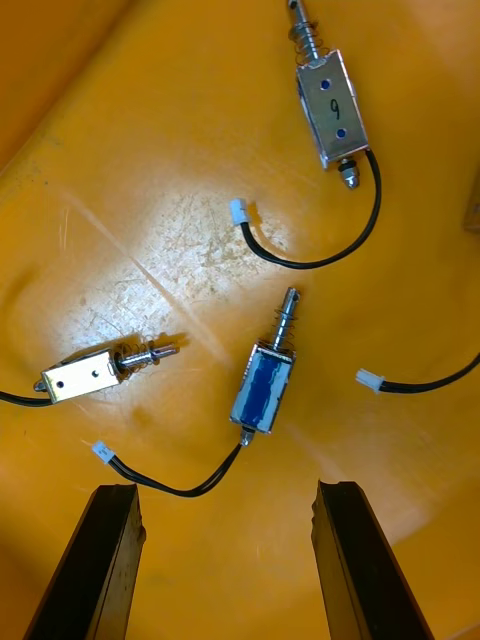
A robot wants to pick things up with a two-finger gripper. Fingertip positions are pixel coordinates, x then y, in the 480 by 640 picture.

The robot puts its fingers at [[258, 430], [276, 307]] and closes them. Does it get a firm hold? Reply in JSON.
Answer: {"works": false, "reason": "too_narrow"}

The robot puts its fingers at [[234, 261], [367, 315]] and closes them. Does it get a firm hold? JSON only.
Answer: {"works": false, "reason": "blocked"}

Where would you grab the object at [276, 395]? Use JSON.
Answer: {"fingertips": [[220, 349], [317, 381]]}

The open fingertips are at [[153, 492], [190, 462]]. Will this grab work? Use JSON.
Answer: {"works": true}

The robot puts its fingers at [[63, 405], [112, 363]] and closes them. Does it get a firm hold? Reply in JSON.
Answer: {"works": false, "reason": "misses"}

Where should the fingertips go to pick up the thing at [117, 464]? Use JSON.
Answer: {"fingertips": [[126, 492], [194, 434]]}

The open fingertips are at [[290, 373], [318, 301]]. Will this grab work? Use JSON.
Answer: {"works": false, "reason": "misses"}

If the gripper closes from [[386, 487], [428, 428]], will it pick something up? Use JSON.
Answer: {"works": false, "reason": "misses"}

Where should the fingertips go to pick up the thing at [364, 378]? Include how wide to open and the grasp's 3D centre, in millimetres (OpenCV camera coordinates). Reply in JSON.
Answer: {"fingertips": [[376, 410], [408, 343]], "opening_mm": 28, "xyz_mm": [59, 25, 143]}

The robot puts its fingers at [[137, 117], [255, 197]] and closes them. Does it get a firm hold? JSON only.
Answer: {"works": false, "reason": "finger_hits_object"}

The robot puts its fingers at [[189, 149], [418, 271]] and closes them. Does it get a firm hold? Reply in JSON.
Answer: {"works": true}

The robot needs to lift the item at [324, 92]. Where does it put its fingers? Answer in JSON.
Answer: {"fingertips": [[219, 154], [395, 254]]}

